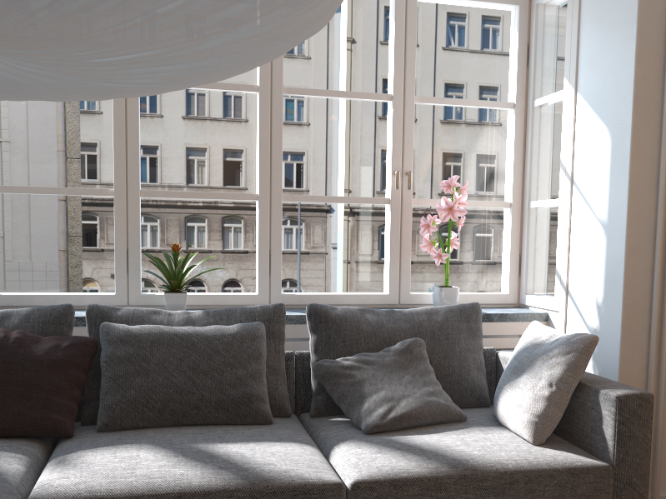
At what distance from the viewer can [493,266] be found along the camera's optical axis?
52.1 m

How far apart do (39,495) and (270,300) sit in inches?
69.8

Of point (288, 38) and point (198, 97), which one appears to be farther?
point (198, 97)

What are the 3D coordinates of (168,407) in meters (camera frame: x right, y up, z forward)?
(-0.62, -0.60, 2.77)

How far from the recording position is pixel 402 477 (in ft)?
7.65

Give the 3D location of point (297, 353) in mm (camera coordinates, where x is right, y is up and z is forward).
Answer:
(-155, -460, 3235)

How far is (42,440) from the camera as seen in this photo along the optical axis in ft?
8.85

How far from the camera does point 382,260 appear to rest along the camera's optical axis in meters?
53.8

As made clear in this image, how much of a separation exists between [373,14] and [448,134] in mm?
10013

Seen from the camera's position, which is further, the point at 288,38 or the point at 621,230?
the point at 621,230

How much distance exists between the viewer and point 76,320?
3242mm

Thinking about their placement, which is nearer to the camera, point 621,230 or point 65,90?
point 65,90

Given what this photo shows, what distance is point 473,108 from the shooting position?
173ft

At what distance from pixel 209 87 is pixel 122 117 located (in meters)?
0.44

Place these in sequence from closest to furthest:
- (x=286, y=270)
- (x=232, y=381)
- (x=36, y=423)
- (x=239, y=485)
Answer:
(x=239, y=485) < (x=36, y=423) < (x=232, y=381) < (x=286, y=270)

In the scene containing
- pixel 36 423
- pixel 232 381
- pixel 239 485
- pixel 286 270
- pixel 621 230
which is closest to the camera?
pixel 239 485

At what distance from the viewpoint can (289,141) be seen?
188 feet

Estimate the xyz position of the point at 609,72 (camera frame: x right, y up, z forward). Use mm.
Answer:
(1218, 778, 3284)

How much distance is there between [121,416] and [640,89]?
2.47m

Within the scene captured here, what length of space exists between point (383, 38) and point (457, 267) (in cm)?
1717

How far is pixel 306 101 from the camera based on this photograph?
57.1m

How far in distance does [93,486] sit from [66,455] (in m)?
0.33

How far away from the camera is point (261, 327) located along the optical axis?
3038 millimetres
